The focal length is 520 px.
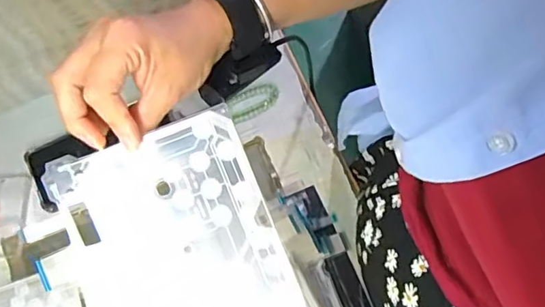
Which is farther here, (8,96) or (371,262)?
(8,96)

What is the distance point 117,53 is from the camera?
0.310 metres

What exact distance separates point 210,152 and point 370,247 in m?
0.162

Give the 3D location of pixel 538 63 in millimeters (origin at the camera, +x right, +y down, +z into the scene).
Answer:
(102, -34, 199)

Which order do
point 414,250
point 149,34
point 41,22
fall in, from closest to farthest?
point 149,34 → point 414,250 → point 41,22

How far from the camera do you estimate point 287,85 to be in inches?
24.04

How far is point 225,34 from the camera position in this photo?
14.43 inches

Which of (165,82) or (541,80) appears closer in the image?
(541,80)

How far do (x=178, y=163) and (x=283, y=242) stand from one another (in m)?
0.179

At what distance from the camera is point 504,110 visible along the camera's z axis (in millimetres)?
215

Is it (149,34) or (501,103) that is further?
(149,34)

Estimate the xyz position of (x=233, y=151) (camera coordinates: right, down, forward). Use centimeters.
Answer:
(-2.5, -0.1, 34.3)

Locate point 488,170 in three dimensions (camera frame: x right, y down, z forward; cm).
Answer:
(9.9, 0.8, 23.5)

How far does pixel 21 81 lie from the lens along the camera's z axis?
604 millimetres

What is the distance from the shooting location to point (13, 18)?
0.551 m

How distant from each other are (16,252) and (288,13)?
38.7 cm

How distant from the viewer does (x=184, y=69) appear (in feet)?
1.131

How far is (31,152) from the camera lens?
0.592 metres

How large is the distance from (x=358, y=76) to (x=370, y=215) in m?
1.009

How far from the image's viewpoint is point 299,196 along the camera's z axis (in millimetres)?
553

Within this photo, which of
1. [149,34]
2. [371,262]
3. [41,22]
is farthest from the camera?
[41,22]

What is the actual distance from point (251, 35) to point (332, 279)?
10.00 inches

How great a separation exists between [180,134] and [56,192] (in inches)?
3.39
